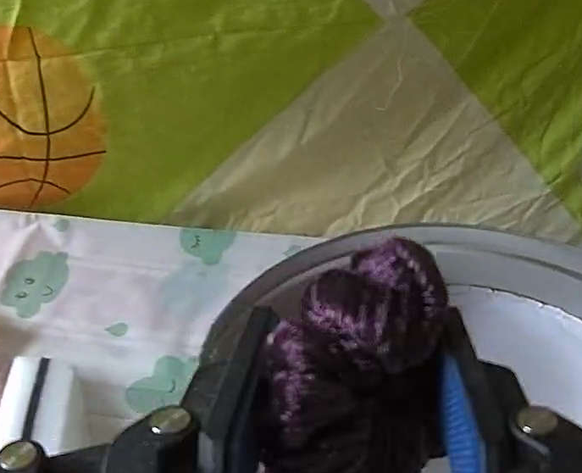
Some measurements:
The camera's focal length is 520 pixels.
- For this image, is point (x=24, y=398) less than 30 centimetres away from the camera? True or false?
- true
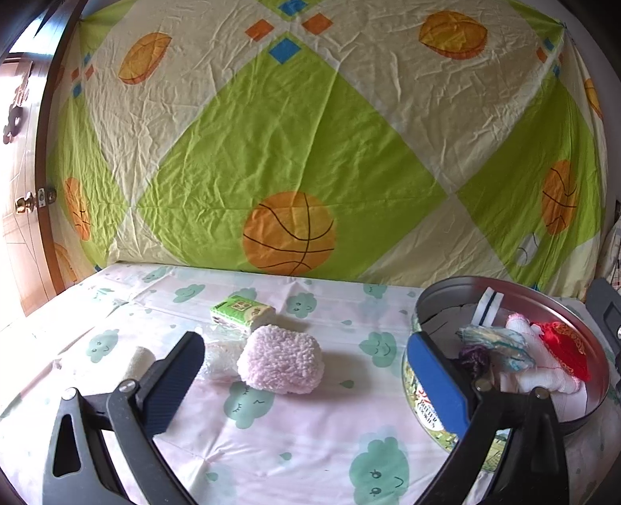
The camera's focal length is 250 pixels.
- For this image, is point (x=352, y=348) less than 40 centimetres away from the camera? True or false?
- true
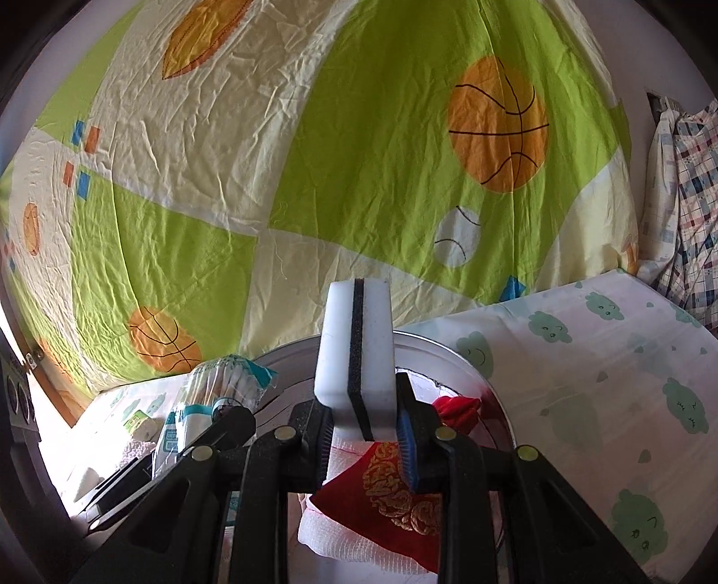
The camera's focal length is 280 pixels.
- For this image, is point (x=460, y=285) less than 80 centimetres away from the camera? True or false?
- true
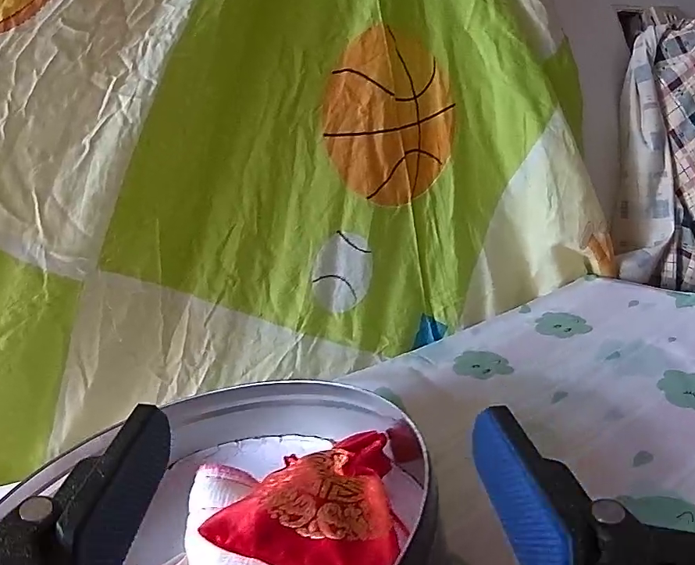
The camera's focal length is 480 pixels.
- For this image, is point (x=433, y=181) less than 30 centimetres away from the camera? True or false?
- false
